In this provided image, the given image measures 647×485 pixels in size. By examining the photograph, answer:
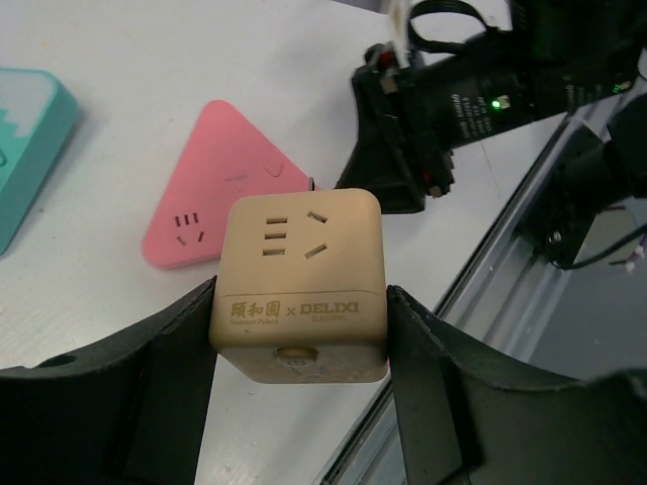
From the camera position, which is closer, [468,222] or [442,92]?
[442,92]

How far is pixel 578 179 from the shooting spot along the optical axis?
0.41 metres

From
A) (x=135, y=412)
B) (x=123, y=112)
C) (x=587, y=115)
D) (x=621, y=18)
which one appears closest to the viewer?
(x=135, y=412)

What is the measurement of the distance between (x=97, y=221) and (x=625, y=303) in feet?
1.74

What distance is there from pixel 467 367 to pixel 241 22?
0.42 metres

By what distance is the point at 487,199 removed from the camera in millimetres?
418

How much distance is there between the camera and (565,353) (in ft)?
1.28

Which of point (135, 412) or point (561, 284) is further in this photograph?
point (561, 284)

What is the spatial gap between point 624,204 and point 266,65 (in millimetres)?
450

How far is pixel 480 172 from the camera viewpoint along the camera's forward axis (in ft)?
1.40

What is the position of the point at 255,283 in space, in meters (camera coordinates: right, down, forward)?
(-0.021, 0.012, 0.126)

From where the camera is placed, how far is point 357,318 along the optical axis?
4.53 inches

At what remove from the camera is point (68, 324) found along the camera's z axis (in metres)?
0.27

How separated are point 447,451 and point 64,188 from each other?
32.1cm

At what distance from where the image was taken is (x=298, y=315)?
0.386ft

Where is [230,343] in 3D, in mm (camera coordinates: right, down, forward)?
(-28, 30, 120)

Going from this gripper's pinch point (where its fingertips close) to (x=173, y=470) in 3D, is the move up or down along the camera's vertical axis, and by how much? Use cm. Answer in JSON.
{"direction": "down", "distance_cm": 3.8}

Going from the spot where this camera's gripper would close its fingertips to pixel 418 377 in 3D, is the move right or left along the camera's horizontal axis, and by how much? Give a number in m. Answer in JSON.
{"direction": "right", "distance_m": 0.030}

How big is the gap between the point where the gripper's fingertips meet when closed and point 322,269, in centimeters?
2.7

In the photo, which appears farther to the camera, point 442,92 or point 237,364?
point 442,92

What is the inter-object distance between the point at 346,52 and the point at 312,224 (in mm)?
353

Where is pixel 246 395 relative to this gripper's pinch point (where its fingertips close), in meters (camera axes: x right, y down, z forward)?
(-0.050, 0.093, 0.140)

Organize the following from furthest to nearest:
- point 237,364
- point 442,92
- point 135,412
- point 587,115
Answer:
1. point 587,115
2. point 442,92
3. point 237,364
4. point 135,412

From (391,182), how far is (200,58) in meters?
0.23

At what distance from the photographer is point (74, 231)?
289mm

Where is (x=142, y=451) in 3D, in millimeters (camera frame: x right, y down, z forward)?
(-37, 42, 80)

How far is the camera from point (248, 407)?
28.7cm
